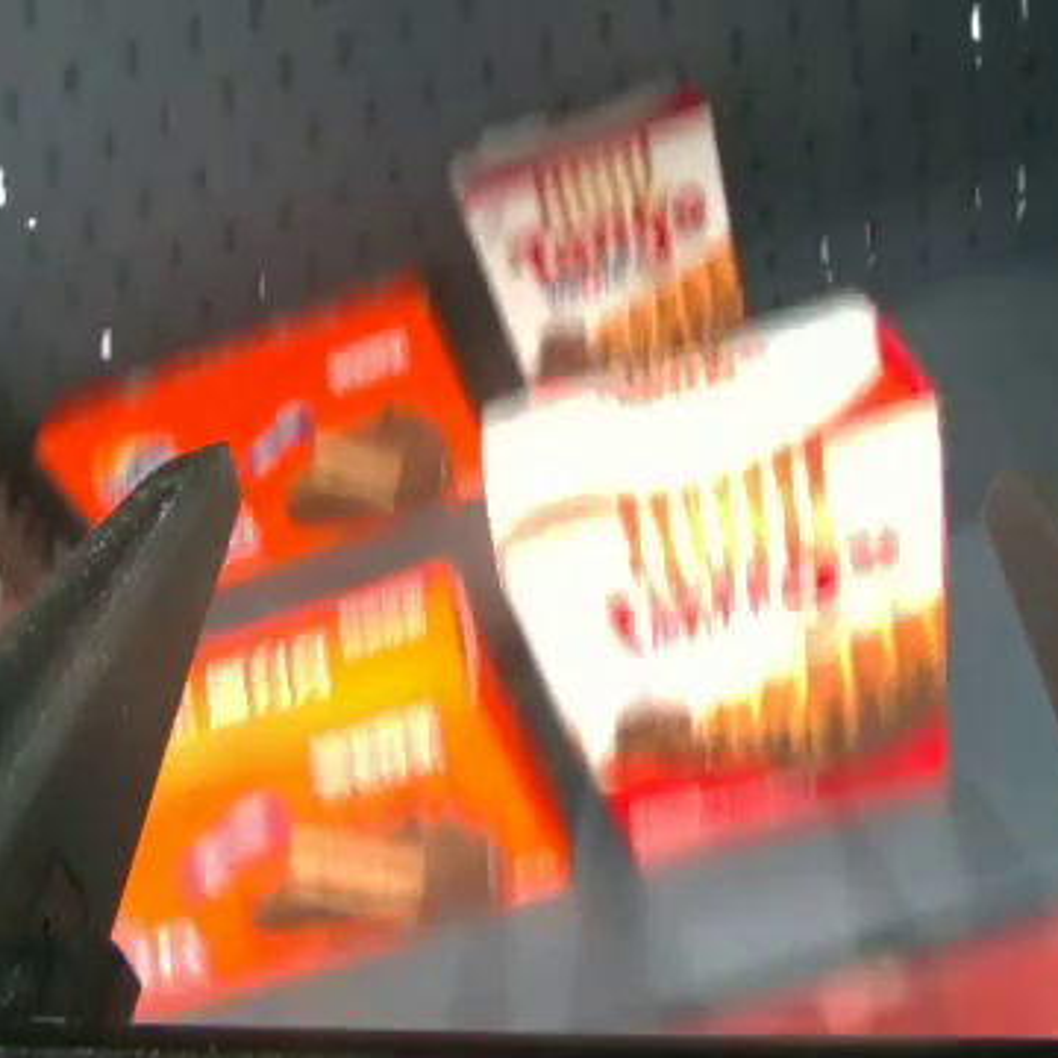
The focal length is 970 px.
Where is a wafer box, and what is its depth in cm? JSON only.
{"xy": [715, 486], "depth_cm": 20.2}
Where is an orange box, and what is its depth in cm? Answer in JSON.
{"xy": [330, 395], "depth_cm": 40.6}
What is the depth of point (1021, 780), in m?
0.28
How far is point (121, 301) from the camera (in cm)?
41.1
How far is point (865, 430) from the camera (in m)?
0.20
